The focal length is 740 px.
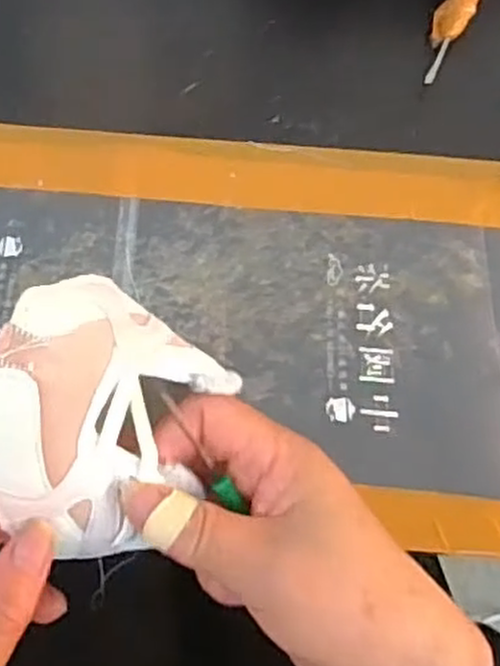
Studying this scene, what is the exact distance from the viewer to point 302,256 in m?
0.40

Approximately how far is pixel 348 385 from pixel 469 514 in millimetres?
76

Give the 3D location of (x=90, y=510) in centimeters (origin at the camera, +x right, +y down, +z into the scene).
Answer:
(-6.2, 6.7, 29.0)

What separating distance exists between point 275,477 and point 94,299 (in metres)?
0.10

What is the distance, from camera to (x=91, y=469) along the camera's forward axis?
283 millimetres

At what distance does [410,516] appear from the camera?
37.5 cm

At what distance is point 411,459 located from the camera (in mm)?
384

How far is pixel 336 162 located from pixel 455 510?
18.7cm

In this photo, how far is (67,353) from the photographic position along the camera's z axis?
0.26 m

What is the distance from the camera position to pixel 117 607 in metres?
0.44

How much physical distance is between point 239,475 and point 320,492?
0.03m

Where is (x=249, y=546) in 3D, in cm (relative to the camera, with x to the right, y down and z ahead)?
(-0.3, 7.4, 28.0)

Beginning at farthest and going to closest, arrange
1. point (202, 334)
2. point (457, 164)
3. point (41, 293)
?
point (457, 164), point (202, 334), point (41, 293)

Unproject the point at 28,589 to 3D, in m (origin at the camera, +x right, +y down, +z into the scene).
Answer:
(-0.082, 0.093, 0.276)

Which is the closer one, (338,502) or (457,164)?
(338,502)

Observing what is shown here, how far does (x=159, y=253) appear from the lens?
39.2 cm

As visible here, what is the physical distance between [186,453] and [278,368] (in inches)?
3.88

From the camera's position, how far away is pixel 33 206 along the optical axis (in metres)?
0.39

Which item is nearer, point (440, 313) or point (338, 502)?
point (338, 502)

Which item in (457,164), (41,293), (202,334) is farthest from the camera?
(457,164)

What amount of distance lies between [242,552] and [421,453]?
0.14m

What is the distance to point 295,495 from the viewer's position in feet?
0.96

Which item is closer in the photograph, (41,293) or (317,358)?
(41,293)
